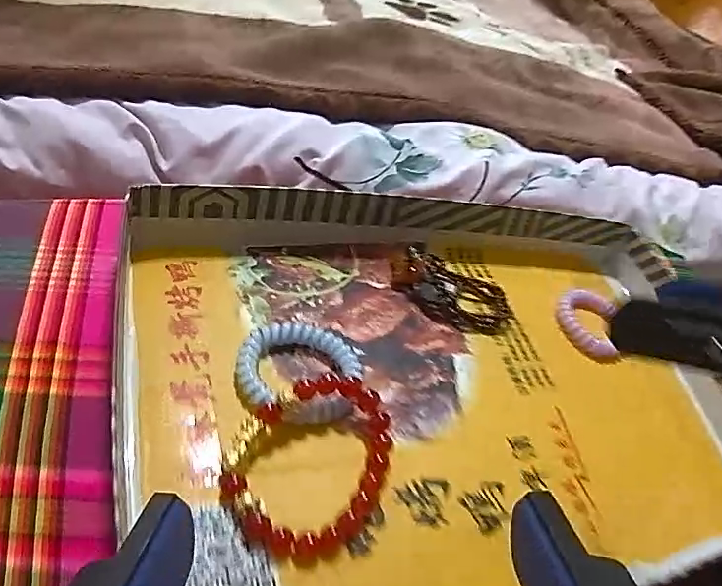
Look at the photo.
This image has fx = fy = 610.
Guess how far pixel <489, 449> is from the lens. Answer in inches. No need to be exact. Approximately 10 inches.
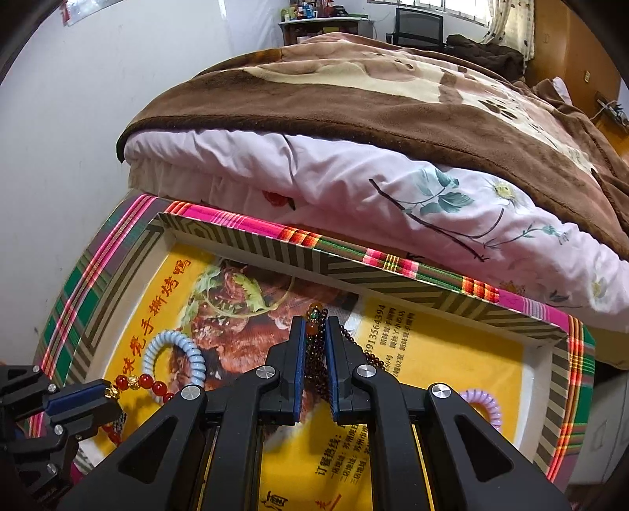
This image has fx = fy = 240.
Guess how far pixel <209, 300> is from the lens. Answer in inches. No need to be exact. Approximately 6 inches.
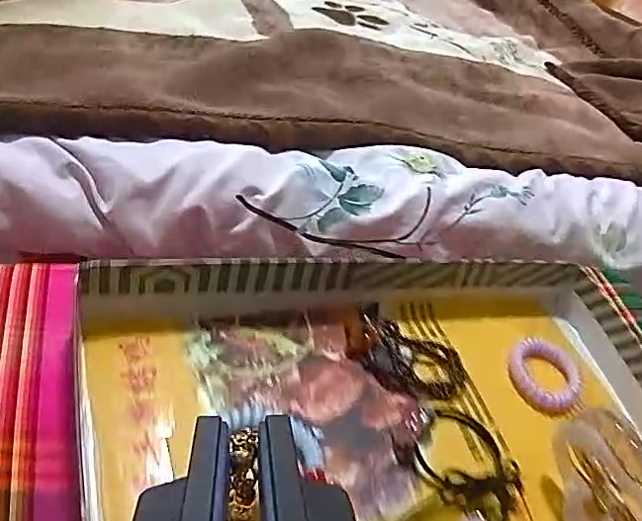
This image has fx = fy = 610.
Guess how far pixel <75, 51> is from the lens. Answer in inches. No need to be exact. Approximately 24 inches.
